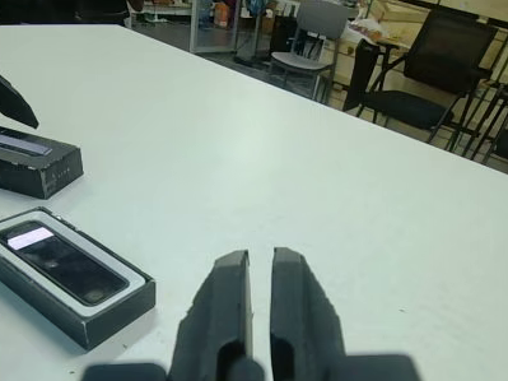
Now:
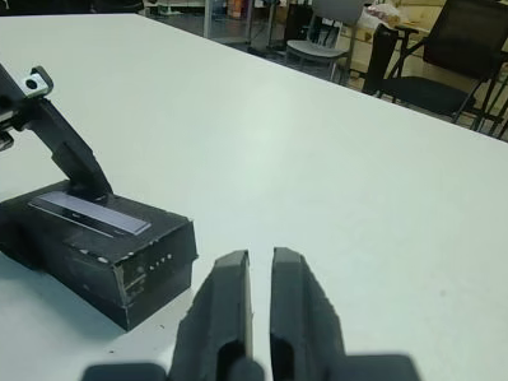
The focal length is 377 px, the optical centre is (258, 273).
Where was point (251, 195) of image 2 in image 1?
[225, 210]
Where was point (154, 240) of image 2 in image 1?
moved
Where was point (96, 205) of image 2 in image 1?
moved
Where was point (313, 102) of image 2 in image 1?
[292, 117]
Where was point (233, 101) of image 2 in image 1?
[212, 114]
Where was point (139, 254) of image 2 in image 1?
moved
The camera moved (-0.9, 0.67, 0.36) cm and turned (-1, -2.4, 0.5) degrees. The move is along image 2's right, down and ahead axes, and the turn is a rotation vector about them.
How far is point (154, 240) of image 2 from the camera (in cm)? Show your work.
Match in image 1: it moved, so can't triangulate
Depth: about 18.9 cm
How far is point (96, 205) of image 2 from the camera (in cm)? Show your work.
Match in image 1: it moved, so can't triangulate
Depth: about 21.6 cm
